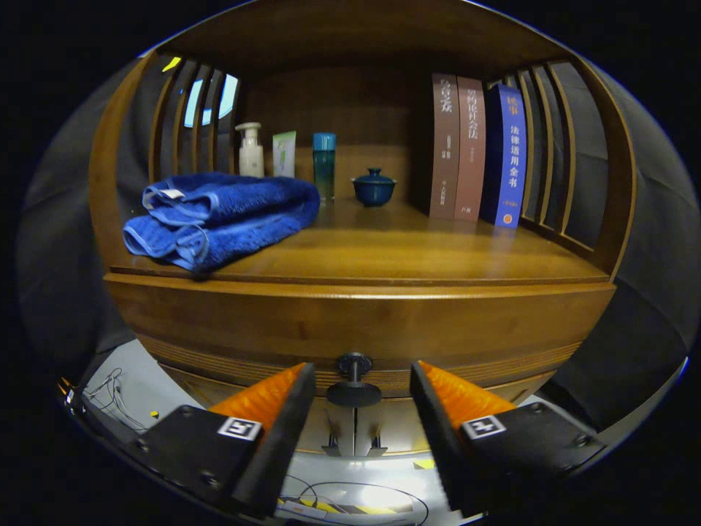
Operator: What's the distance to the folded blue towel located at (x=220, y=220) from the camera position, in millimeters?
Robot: 167 mm
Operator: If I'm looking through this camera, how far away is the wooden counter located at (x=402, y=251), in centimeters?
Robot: 19.1 cm
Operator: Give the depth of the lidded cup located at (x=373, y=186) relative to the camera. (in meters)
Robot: 0.334 m
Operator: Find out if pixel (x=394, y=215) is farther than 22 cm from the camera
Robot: yes
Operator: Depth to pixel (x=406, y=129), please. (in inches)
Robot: 15.5 in
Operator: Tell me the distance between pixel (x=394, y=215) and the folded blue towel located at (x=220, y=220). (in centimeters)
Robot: 22.5 cm
